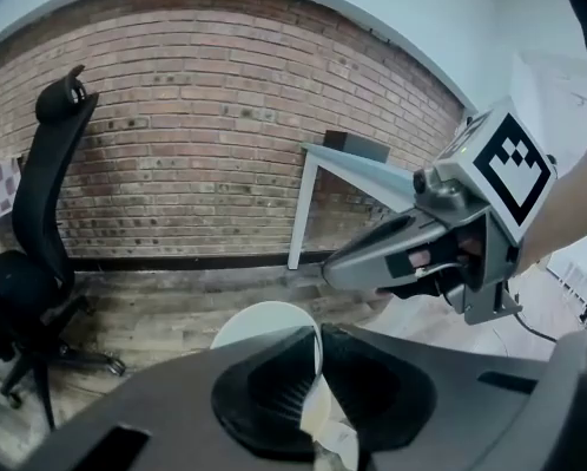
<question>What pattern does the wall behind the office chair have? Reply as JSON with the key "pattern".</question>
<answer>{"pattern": "brick"}</answer>
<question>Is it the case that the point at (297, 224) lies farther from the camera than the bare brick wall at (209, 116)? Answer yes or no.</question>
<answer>yes</answer>
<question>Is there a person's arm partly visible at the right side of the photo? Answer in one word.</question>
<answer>Yes</answer>
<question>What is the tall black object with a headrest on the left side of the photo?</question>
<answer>It is an office chair.</answer>
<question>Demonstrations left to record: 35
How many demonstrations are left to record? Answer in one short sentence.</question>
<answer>There are 35 demonstrations left to record.</answer>
